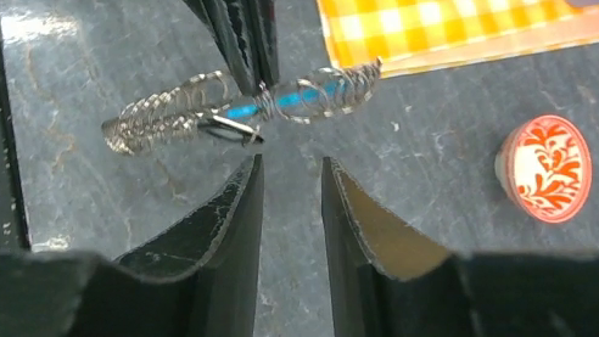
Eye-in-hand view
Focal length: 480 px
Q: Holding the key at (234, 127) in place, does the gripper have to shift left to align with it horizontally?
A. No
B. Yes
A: B
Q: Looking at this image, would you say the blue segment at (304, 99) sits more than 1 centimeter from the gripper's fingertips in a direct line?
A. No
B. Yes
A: B
